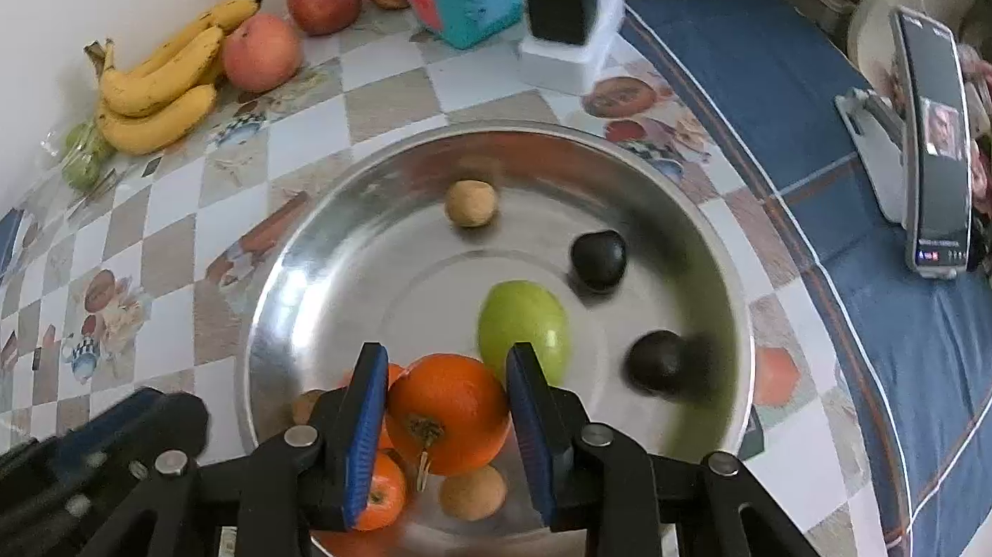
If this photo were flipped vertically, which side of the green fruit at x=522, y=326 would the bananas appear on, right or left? Left
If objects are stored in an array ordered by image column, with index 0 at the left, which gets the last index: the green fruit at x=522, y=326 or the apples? The green fruit
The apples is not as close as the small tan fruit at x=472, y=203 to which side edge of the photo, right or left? Right
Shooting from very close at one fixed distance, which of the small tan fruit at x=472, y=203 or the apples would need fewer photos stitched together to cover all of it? The small tan fruit
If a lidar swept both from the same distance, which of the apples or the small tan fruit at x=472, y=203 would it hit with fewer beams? The small tan fruit
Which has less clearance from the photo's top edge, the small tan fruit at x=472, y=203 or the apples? The apples
